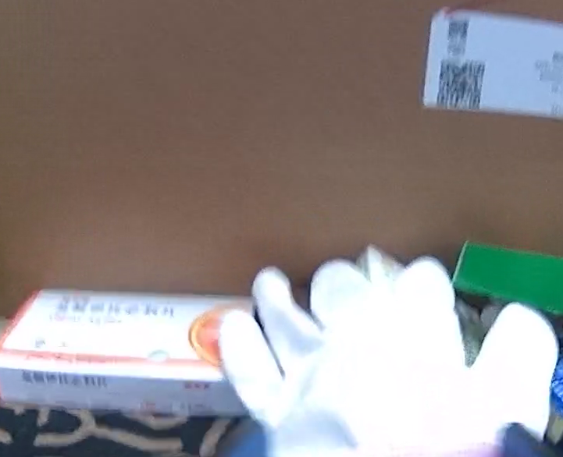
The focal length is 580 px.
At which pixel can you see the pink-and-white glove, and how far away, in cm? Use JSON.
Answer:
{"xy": [380, 363], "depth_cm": 17.0}

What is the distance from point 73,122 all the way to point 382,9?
13.2 cm

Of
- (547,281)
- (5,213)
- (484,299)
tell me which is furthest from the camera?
(5,213)

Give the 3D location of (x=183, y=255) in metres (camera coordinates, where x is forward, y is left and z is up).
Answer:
(0.261, 0.044, -0.012)

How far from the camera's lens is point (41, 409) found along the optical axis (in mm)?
214

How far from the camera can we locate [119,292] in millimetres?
270

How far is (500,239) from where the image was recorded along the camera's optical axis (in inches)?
10.11

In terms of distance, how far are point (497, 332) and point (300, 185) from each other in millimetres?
102

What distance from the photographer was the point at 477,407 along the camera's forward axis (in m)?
0.158

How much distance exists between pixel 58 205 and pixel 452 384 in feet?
0.602

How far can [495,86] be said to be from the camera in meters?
0.224

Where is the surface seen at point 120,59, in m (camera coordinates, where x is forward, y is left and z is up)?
(0.221, 0.066, 0.068)

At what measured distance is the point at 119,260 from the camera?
10.34 inches

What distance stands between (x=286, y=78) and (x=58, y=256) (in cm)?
13.3

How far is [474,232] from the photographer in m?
0.255

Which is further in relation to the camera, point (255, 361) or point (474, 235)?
point (474, 235)

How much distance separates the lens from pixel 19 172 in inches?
9.54

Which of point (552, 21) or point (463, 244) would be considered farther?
point (463, 244)
